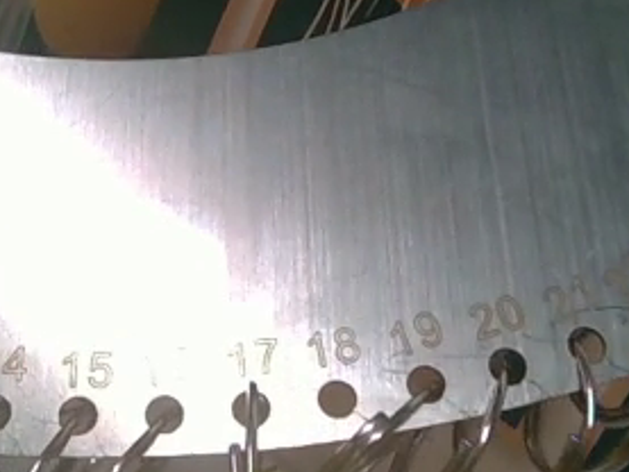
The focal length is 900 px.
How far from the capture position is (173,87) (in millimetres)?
109

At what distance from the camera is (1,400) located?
0.092m

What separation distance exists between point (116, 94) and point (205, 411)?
41mm

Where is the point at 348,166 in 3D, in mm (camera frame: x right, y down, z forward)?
(4, -8, 106)

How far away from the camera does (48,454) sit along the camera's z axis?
9.2 centimetres

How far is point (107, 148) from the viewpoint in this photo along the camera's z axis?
0.342 feet

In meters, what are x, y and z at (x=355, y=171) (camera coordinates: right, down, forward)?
(0.005, -0.008, 0.106)

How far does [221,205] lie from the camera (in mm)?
103

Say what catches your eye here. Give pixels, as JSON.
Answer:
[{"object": "keyring", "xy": [178, 171]}]

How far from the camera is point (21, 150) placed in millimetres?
103

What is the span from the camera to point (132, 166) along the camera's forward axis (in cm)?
10.3

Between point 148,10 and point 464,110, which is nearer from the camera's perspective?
point 464,110

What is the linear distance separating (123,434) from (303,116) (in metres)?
0.043

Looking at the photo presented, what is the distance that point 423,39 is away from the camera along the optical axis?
11.5cm

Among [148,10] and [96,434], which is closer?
[96,434]

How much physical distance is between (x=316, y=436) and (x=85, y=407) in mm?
24
